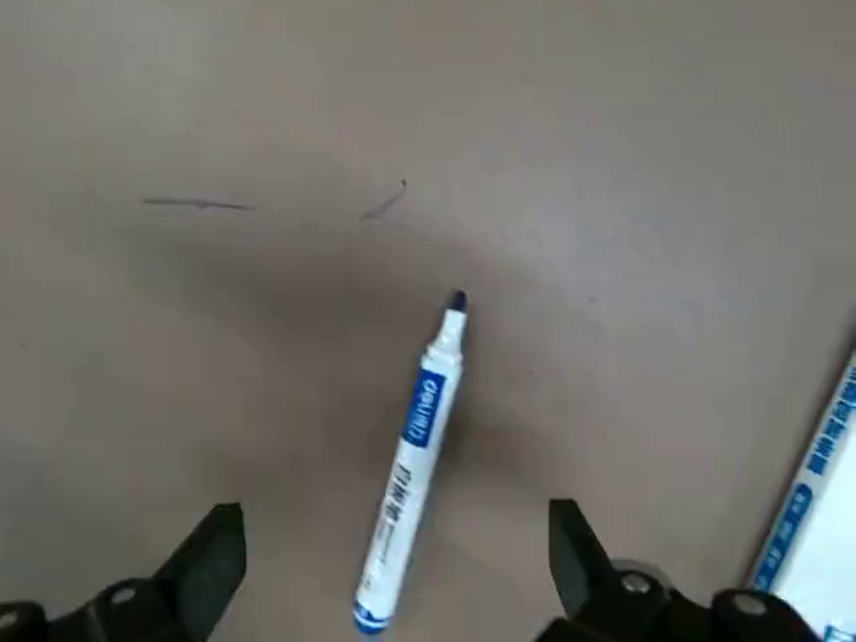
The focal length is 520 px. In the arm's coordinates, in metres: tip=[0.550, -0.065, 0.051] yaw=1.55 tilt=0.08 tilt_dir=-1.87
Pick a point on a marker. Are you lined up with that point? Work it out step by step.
Marker: pixel (442, 367)
Spot straight below the gripper: (413, 462)
Gap right in the picture: about 0.011 m
Gap up in the picture: about 0.035 m
Picture right, in the arm's axes = (cos(yaw), sin(yaw)) = (cos(1.55), sin(1.55)) = (0.021, 1.000)
Picture up, in the arm's axes = (-sin(yaw), cos(yaw)) = (-1.000, 0.021)
Move = gap right * picture right + gap up * picture up = 0.011 * (0.021, 1.000) + 0.035 * (-1.000, 0.021) = (-0.035, 0.012) m
New position = tip + move = (0.550, -0.065) + (-0.035, 0.012) = (0.515, -0.053) m
Length of the move = sqrt((-0.035)^2 + 0.012^2) = 0.037 m
Lined up (within 0.02 m)? 0.037 >= 0.02, so no
